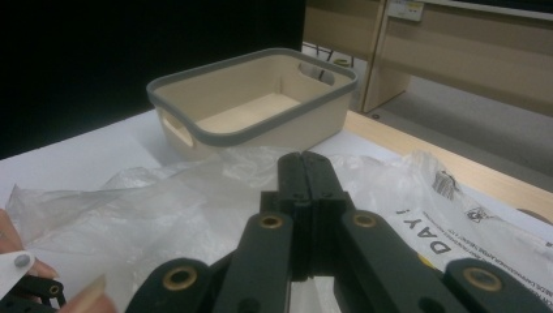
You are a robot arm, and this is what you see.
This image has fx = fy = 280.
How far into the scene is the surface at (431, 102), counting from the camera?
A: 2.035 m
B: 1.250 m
A
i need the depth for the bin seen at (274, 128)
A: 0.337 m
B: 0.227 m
A
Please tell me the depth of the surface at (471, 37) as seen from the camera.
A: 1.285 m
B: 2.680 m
A
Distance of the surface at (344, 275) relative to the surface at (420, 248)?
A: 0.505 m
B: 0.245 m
B
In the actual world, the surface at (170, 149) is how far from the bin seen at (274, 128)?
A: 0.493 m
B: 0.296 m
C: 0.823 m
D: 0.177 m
D
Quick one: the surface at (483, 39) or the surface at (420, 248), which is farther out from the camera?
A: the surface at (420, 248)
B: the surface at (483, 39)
B
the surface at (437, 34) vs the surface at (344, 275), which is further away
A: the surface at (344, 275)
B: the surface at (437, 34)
B
